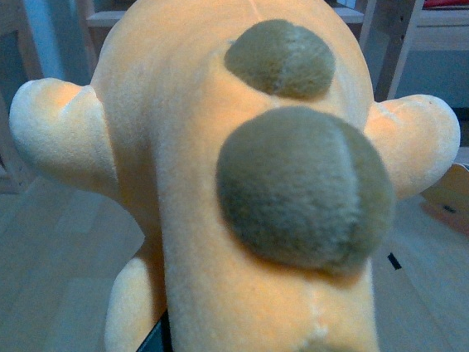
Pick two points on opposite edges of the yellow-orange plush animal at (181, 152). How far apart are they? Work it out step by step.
True size ≈ 16.1 cm
Edges: (21, 152), (455, 152)
Size in the image = 455 − 21 = 434 px
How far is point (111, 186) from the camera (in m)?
0.119
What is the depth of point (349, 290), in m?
0.048
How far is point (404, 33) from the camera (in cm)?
73.4
